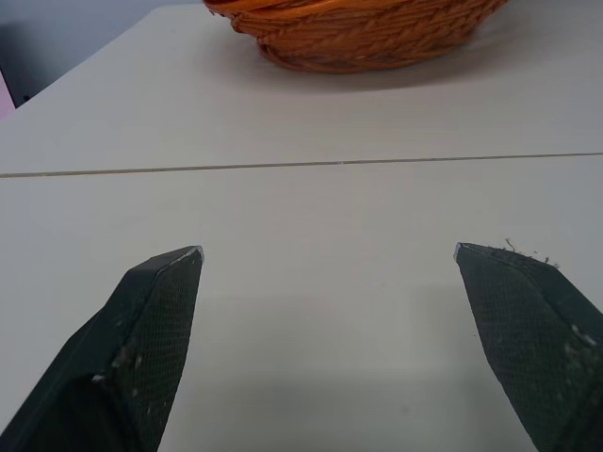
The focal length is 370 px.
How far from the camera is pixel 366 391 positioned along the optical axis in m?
0.103

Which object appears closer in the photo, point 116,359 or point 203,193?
point 116,359

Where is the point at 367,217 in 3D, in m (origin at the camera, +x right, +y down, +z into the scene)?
(0.029, -0.004, 0.161)

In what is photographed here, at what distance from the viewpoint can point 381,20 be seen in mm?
204

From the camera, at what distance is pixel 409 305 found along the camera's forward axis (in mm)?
122

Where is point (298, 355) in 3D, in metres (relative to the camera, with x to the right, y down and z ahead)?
(-0.001, 0.038, 0.108)

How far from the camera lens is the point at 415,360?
0.350ft

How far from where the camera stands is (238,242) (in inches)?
6.25

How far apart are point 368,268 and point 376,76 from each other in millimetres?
182

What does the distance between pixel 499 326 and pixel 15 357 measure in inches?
6.01

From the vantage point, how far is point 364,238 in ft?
0.498

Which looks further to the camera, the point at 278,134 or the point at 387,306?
the point at 278,134

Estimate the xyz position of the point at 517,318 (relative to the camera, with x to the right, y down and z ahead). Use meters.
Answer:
(0.042, 0.018, 0.072)

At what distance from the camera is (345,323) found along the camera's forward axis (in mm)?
119

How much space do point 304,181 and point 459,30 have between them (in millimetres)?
144

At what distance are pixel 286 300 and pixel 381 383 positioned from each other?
3.9 centimetres

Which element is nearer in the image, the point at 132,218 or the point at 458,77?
the point at 132,218

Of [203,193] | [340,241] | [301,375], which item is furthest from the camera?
[203,193]

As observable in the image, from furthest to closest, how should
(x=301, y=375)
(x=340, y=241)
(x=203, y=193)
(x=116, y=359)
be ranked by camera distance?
(x=203, y=193), (x=340, y=241), (x=301, y=375), (x=116, y=359)

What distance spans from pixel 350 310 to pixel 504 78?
0.214 meters

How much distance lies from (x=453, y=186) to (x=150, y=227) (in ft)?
0.467

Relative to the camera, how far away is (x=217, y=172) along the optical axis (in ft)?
0.663

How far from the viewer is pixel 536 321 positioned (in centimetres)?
6.8
